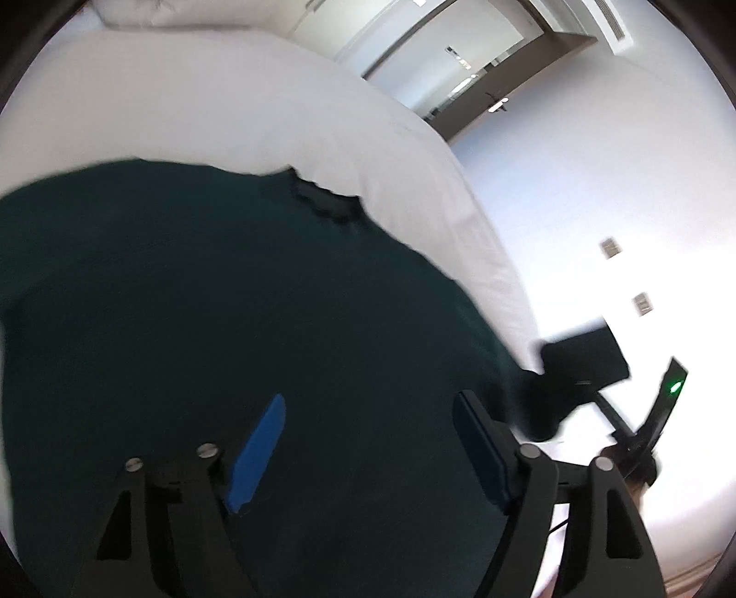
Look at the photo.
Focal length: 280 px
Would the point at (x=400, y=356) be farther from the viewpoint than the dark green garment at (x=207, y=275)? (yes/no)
yes
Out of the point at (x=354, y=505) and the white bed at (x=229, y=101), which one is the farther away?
white bed at (x=229, y=101)
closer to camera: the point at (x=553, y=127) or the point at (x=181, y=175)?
point at (x=181, y=175)
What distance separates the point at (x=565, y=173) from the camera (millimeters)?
1196
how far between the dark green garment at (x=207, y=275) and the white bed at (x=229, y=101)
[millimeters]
342
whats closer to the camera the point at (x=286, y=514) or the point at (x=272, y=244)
point at (x=286, y=514)
